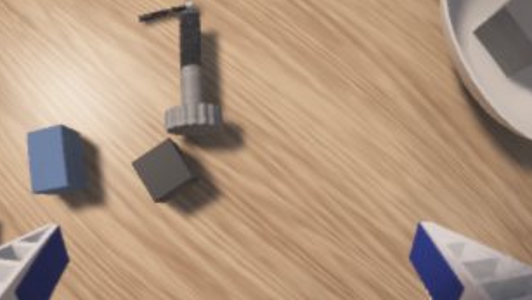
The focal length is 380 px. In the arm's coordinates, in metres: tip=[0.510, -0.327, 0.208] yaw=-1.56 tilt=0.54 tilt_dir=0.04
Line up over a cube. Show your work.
Cube: at (165, 170)
Spot straight below the gripper: (242, 222)
Error right in the image ~ -0.049 m
Error up in the image ~ 0.033 m
Image right, in the arm's axes = (cos(yaw), sin(yaw)) = (cos(-1.56), sin(-1.56)) = (0.011, -1.000)
Image up, in the arm's axes = (-sin(yaw), cos(yaw)) = (1.000, 0.011)
Move = error right * image right + error up * image up = -0.049 * (0.011, -1.000) + 0.033 * (1.000, 0.011) = (0.032, 0.049) m
New position = tip + move = (0.510, -0.327) + (0.032, 0.049) = (0.542, -0.278) m
Length of the move = sqrt(0.032**2 + 0.049**2) = 0.059 m
Lined up to begin with (within 0.02 m)? 0.059 >= 0.02, so no
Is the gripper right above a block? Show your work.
Block: at (56, 160)
Spot straight below the gripper: (242, 222)
Error right in the image ~ -0.124 m
Error up in the image ~ 0.039 m
Image right, in the arm's axes = (cos(yaw), sin(yaw)) = (cos(-1.56), sin(-1.56)) = (0.011, -1.000)
Image up, in the arm's axes = (-sin(yaw), cos(yaw)) = (1.000, 0.011)
Move = error right * image right + error up * image up = -0.124 * (0.011, -1.000) + 0.039 * (1.000, 0.011) = (0.038, 0.124) m
New position = tip + move = (0.510, -0.327) + (0.038, 0.124) = (0.548, -0.203) m
Length of the move = sqrt(0.038**2 + 0.124**2) = 0.130 m
Lined up (within 0.02 m)? 0.130 >= 0.02, so no
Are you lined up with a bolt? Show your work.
Bolt: at (191, 85)
Spot straight below the gripper: (242, 222)
Error right in the image ~ -0.033 m
Error up in the image ~ 0.088 m
Image right, in the arm's axes = (cos(yaw), sin(yaw)) = (cos(-1.56), sin(-1.56)) = (0.011, -1.000)
Image up, in the arm's axes = (-sin(yaw), cos(yaw)) = (1.000, 0.011)
Move = error right * image right + error up * image up = -0.033 * (0.011, -1.000) + 0.088 * (1.000, 0.011) = (0.088, 0.034) m
New position = tip + move = (0.510, -0.327) + (0.088, 0.034) = (0.598, -0.293) m
Length of the move = sqrt(0.088**2 + 0.034**2) = 0.094 m
Lined up (within 0.02 m)? 0.094 >= 0.02, so no
